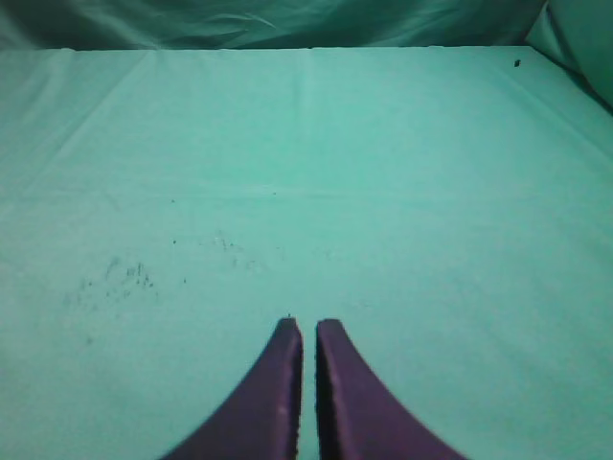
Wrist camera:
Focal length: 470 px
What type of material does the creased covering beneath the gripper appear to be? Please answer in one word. Fabric
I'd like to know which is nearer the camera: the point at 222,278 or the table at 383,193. the point at 222,278
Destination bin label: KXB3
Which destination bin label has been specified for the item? The specified destination bin label is KXB3.
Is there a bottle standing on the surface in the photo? No, there is not.
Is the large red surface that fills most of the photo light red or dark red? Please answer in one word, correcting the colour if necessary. Green
